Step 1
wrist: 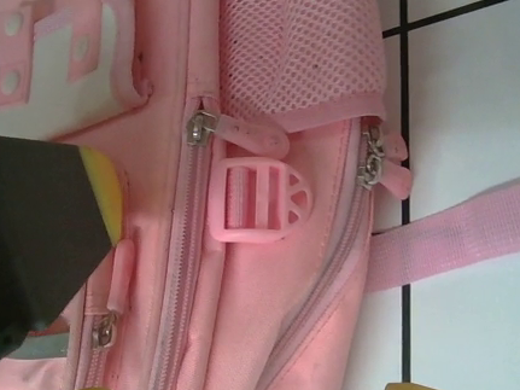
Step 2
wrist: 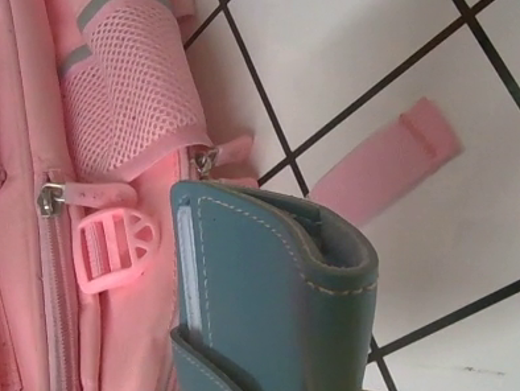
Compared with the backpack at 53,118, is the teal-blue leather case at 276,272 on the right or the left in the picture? Right
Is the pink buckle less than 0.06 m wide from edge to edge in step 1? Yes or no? Yes
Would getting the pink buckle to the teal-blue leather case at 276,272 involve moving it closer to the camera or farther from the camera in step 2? Closer
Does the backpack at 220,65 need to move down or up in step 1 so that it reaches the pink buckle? Down
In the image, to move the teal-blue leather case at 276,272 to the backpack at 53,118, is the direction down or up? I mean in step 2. Up
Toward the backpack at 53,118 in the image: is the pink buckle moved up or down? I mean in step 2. Up
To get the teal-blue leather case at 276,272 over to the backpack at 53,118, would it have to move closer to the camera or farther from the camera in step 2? Farther
